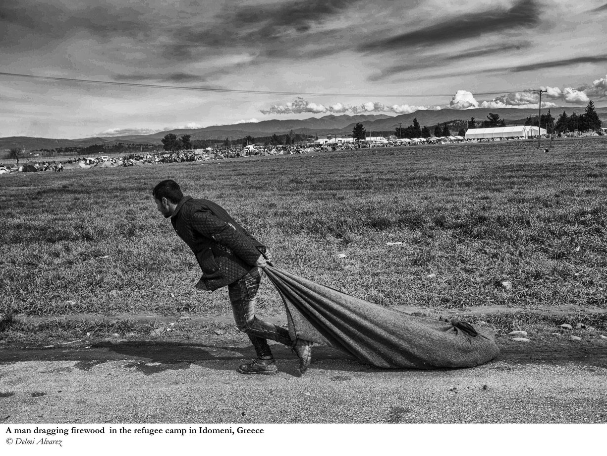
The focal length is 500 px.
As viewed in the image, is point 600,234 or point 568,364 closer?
point 568,364

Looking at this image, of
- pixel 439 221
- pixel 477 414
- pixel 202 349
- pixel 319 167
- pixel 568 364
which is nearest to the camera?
pixel 477 414

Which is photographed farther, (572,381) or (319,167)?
(319,167)

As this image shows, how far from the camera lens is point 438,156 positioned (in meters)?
46.2

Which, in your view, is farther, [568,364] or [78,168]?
[78,168]

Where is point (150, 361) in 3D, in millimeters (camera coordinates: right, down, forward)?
(-1543, 1348, 5024)

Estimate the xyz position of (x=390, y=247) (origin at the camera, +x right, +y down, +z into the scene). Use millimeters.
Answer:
(1617, 367, 9163)

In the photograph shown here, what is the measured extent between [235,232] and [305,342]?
1200mm

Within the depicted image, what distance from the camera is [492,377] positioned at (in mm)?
4159

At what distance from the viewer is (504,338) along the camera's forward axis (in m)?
5.20

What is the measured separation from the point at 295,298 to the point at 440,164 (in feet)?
100

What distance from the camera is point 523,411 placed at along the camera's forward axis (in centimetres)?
357

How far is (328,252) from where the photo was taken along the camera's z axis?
29.8 ft

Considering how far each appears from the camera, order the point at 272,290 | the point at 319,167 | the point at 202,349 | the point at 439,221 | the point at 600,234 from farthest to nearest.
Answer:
the point at 319,167 > the point at 439,221 > the point at 600,234 > the point at 272,290 > the point at 202,349

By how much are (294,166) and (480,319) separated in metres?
38.1

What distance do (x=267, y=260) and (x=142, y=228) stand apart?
9.30 m

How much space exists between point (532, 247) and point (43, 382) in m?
7.41

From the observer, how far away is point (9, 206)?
21.0m

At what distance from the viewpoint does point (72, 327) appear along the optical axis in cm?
632

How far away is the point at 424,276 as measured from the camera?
7.37 metres

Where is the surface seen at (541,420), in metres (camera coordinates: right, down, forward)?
(1.67, 1.34, 3.44)

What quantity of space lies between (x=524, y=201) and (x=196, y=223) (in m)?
11.9

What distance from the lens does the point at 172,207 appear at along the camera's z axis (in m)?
4.25
